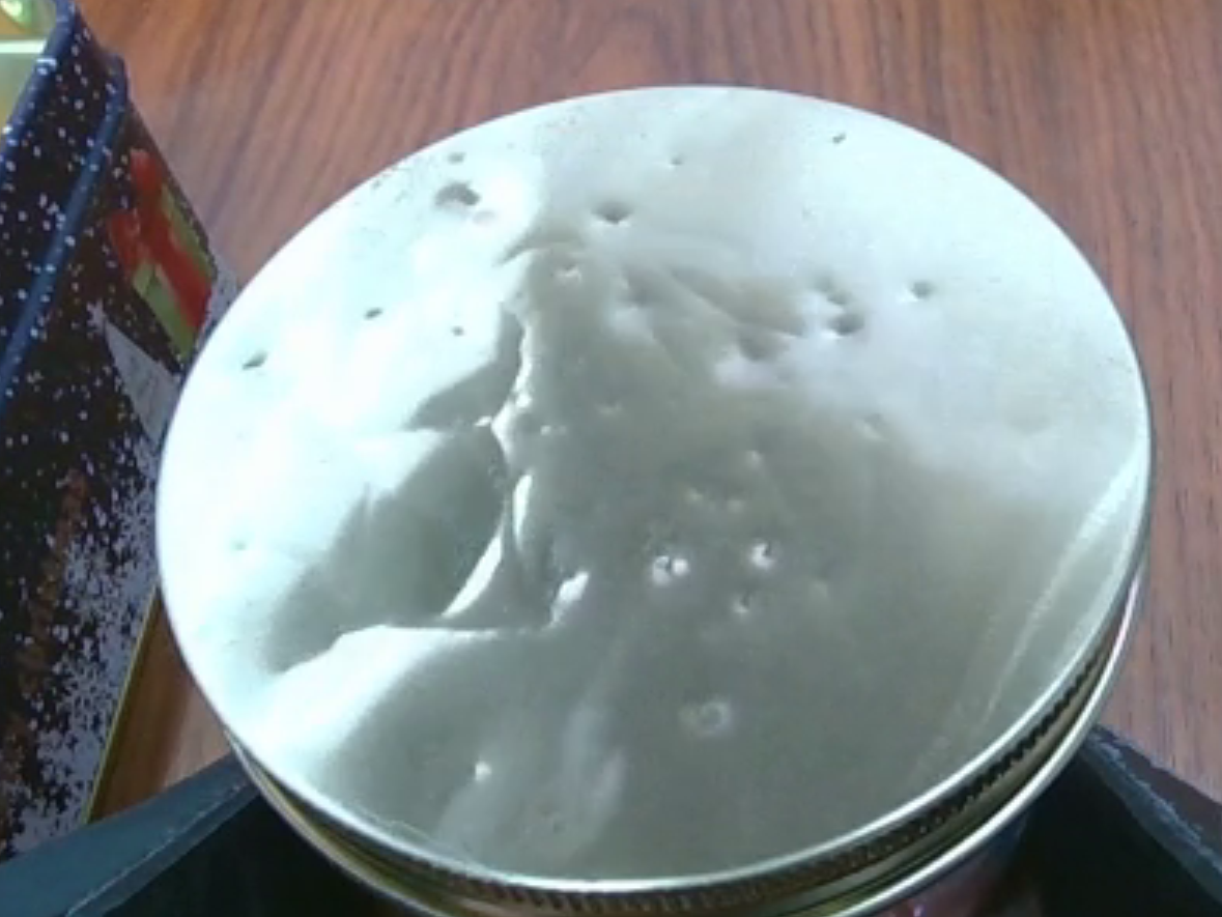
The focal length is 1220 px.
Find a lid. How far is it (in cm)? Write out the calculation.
Position in the image: (651, 492)
Opposite edges: (160, 497), (1145, 497)
Apparent size = 1145 - 160 = 985 px
Physical size ~ 7.9 cm
Depth = focal length * physical size / apparent size = 1220 * 7.9 / 985 = 9.8 cm
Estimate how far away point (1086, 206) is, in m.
0.20
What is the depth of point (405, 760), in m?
0.09
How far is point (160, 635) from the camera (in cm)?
16.7
